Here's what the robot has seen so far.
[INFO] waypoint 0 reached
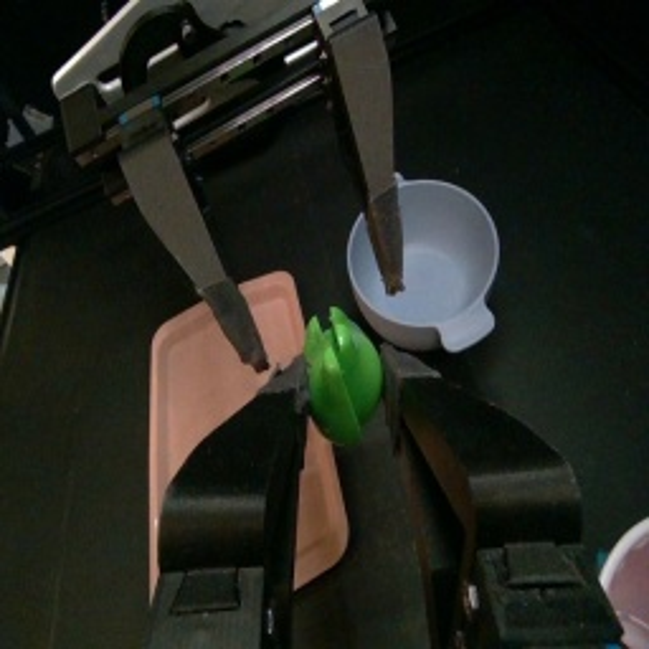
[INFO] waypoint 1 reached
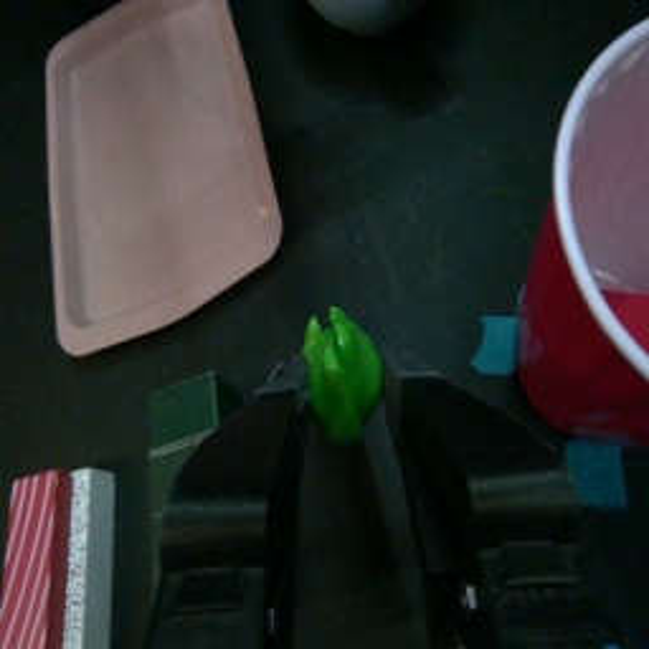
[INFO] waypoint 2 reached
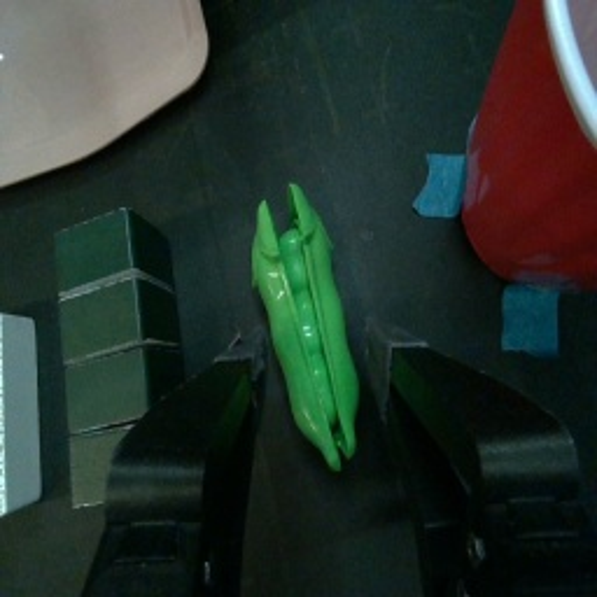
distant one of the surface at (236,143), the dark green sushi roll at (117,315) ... surface at (236,143)
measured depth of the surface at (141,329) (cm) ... 14
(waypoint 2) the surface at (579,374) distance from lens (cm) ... 15
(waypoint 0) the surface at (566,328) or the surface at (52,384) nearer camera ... surface at (566,328)
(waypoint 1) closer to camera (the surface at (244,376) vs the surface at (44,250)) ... surface at (244,376)
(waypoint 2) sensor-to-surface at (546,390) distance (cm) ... 15
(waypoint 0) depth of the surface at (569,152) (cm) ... 40
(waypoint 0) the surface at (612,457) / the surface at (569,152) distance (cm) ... 25
